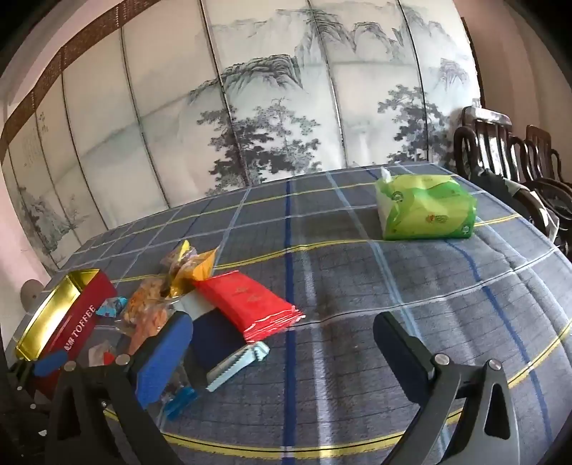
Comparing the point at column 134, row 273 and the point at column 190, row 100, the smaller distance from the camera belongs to the point at column 134, row 273.
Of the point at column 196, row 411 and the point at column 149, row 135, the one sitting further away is the point at column 149, row 135.
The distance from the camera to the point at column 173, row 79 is seventy-one centimetres.
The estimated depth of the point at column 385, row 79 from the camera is seventy-five centimetres.
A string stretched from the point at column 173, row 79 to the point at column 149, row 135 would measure thirty-one centimetres.
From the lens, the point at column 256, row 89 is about seventy-eight centimetres away.
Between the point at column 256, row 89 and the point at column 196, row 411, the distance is one hundred five centimetres.
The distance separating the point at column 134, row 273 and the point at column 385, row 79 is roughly one hundred twenty-three centimetres.
